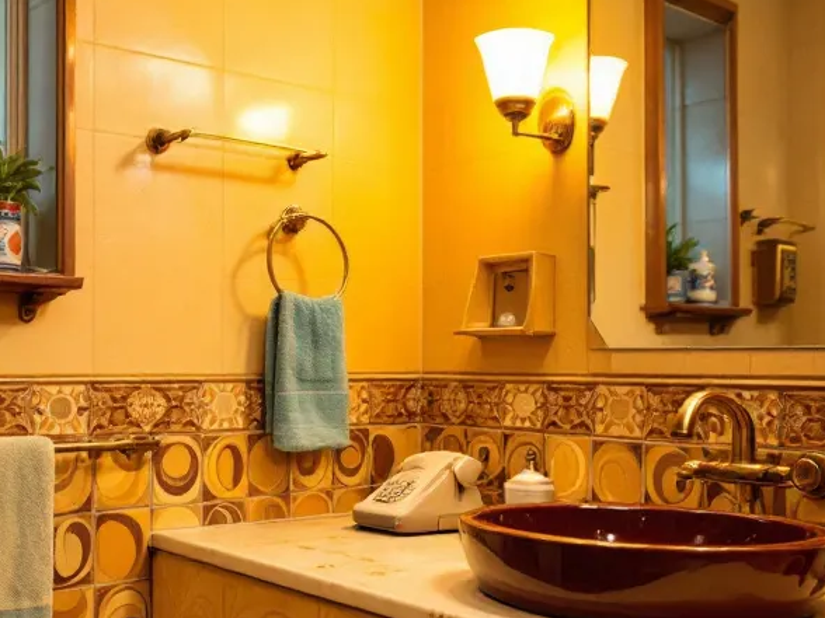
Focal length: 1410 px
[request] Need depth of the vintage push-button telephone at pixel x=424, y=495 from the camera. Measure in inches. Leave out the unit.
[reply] 72.5
